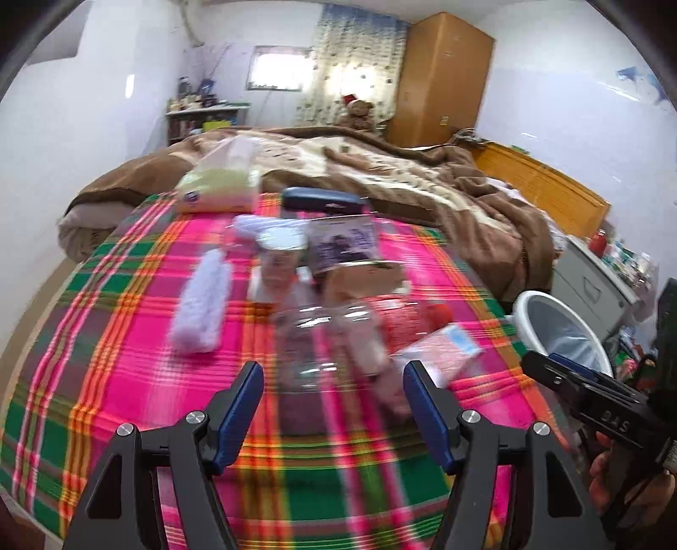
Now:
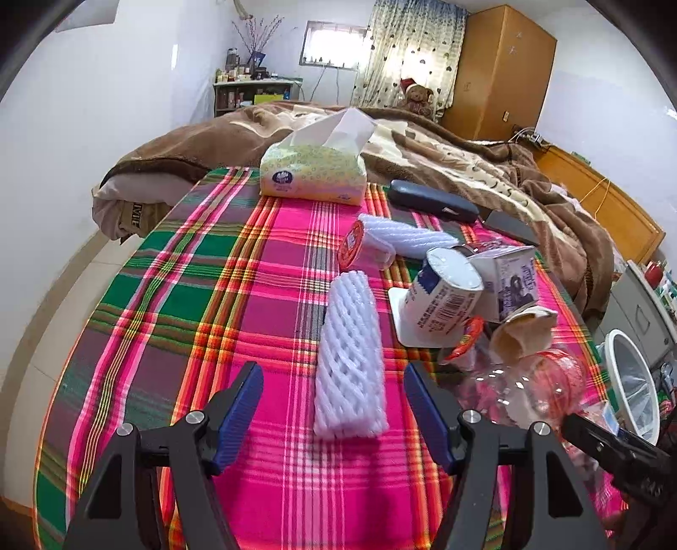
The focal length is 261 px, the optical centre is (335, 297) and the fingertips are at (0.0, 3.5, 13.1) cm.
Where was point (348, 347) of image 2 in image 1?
[195, 291]
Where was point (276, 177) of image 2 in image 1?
[186, 197]
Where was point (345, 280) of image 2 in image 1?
[207, 256]
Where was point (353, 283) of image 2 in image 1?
[212, 257]
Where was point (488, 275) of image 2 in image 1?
[310, 236]
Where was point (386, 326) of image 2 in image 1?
[241, 288]
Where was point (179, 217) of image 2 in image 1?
[120, 233]
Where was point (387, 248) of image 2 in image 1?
[252, 236]
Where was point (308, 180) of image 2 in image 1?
[210, 196]
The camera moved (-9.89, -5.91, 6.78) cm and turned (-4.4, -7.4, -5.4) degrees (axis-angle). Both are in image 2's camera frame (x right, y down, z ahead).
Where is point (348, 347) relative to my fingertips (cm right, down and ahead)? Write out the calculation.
Match in image 1: (195, 291)
Lens distortion: too large to triangulate
Depth by eye ≈ 14.4 cm
Right of the camera = (x − centre x) × depth ÷ focal length = (348 − 335) × 14.4 ÷ 261 = 0.7 cm
Down from the camera = (y − centre y) × depth ÷ focal length = (347 − 297) × 14.4 ÷ 261 = 2.8 cm
Offset = (right, down, depth) − fingertips = (0.7, 2.8, 14.4) − (0.0, 3.5, 13.1) = (0.7, -0.7, 1.3) cm
Would closing now pinch that exact spot? maybe
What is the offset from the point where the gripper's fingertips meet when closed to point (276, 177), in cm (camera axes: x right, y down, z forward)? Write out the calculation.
Match in image 1: (186, 197)
Lens distortion: too large to triangulate
Depth by eye ≈ 28.5 cm
Right of the camera ≈ -7.2 cm
Down from the camera ≈ -14.4 cm
Offset = (right, down, depth) − fingertips = (-7.2, -14.4, 28.5) − (0.0, 3.5, 13.1) = (-7.2, -17.9, 15.4) cm
Would closing now pinch that exact spot? no
